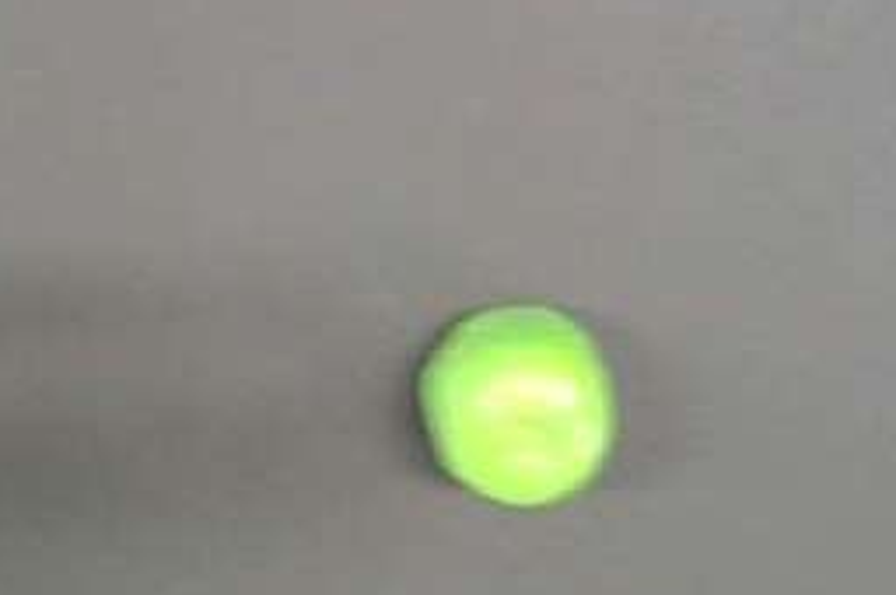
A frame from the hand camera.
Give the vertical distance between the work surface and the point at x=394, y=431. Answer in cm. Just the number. 0
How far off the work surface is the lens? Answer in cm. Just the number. 56
